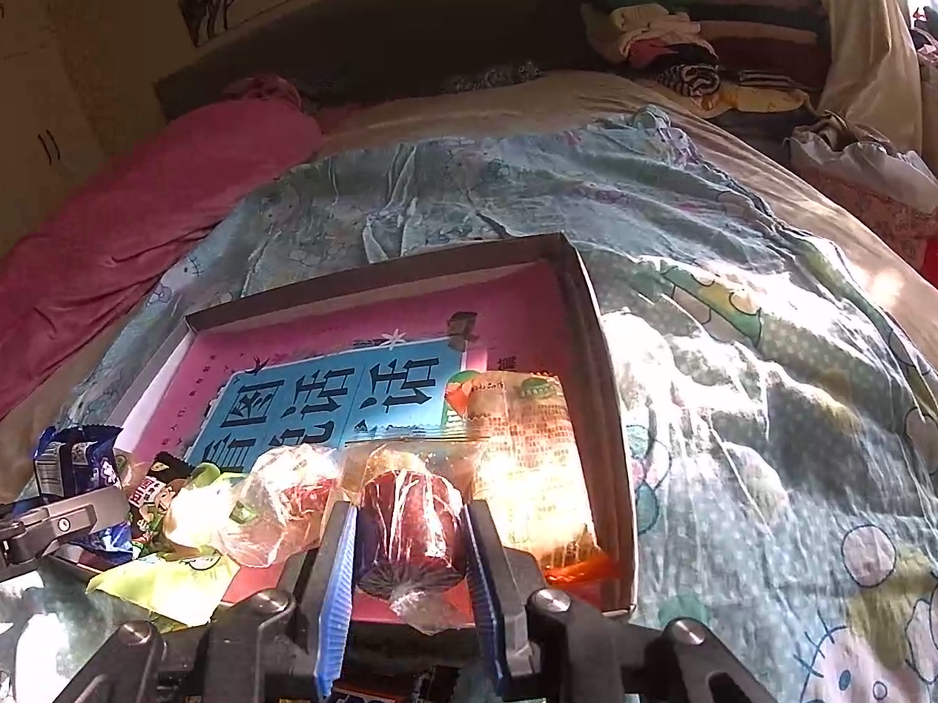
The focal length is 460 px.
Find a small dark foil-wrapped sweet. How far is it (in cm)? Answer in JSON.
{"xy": [411, 552], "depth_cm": 10.7}
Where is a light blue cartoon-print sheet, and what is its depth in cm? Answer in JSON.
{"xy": [729, 308], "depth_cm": 19.7}
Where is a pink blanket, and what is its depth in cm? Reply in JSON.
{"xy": [78, 274], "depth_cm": 53.4}
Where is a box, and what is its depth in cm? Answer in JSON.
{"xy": [506, 304], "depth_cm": 26.1}
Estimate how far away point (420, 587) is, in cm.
10.9
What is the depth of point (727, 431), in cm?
16.0
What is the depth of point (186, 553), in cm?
16.2
